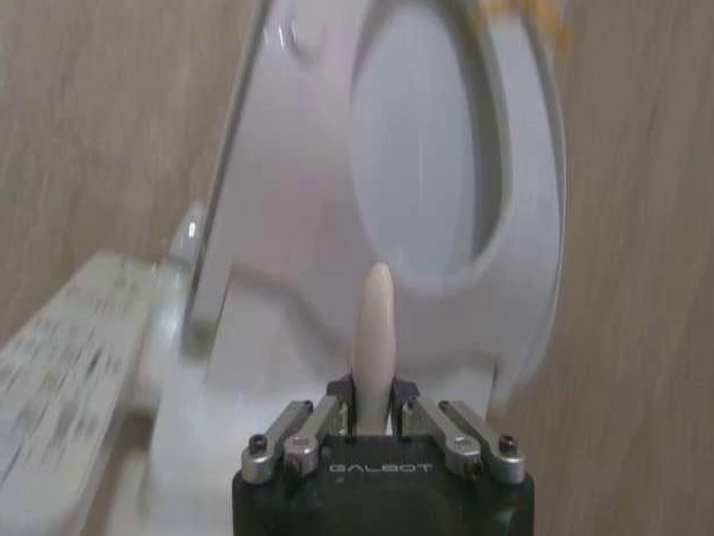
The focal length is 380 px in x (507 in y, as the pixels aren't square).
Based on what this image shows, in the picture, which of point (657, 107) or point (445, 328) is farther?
point (657, 107)

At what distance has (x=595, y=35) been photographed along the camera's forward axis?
0.816m

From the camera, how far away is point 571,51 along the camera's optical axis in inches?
33.70

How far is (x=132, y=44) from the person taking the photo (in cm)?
55.9

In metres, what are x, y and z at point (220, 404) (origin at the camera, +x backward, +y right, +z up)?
(-0.316, -0.117, -0.088)

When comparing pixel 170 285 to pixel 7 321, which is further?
pixel 7 321

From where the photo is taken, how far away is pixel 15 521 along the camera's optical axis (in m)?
0.136

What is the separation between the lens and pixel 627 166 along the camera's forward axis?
0.687 metres

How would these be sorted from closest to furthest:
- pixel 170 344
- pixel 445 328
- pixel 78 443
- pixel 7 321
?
pixel 78 443 < pixel 170 344 < pixel 445 328 < pixel 7 321

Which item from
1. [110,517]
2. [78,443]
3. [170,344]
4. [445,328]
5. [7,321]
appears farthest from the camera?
[7,321]

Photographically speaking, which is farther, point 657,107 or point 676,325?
point 657,107

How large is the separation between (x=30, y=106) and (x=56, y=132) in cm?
3.7

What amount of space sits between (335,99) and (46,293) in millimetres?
488

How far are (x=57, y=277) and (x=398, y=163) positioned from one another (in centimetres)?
49.8

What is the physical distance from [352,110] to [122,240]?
39.7cm

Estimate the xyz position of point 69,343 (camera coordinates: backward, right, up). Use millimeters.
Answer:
(-230, -180, -35)

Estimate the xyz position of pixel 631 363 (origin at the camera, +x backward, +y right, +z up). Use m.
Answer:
(-0.603, 0.449, -0.117)

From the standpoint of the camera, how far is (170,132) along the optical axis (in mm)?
586

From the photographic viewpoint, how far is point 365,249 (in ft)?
1.129

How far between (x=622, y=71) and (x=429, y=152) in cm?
56.1

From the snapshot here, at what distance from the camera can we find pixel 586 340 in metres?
0.677

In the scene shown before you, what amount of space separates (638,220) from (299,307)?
24.88 inches

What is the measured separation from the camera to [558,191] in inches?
17.44
